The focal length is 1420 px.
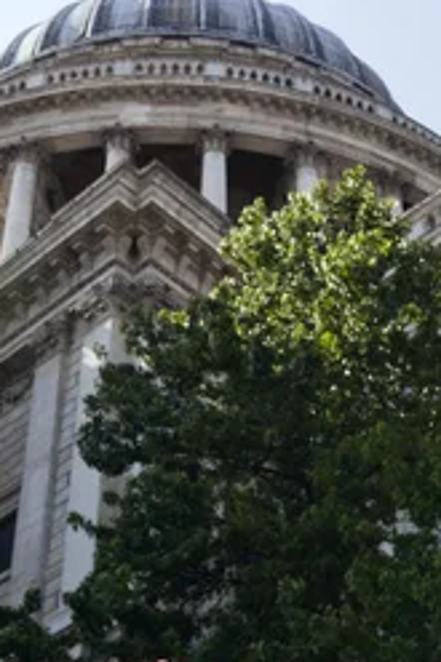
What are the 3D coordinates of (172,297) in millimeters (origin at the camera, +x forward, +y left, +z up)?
(21398, 722, 499)

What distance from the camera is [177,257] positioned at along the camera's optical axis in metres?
21.8

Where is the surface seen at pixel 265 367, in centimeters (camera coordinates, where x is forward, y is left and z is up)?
(1352, -43, -34)

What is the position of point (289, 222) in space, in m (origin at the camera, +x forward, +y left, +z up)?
(15.48, -0.75, 1.17)

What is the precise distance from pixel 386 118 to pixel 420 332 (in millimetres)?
31228

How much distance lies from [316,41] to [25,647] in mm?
39966

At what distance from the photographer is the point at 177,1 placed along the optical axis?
48.8 m

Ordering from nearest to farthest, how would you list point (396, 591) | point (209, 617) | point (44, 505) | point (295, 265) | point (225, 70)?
point (396, 591), point (209, 617), point (295, 265), point (44, 505), point (225, 70)

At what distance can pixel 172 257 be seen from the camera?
21814mm

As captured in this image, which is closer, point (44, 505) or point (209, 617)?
point (209, 617)

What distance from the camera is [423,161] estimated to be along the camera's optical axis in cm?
4360

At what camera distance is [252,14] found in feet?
160

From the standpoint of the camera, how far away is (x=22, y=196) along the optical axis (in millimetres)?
38553

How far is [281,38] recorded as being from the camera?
4776 centimetres

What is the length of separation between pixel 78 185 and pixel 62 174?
0.70 m

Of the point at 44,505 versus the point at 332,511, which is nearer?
the point at 332,511

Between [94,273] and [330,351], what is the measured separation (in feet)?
29.0

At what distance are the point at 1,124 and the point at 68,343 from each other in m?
22.2

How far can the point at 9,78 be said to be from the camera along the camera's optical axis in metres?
44.4

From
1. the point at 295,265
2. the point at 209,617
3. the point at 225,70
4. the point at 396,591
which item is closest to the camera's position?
the point at 396,591

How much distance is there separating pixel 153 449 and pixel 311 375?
1.65 m

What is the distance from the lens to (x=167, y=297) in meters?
21.3

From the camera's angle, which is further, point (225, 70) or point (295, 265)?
point (225, 70)
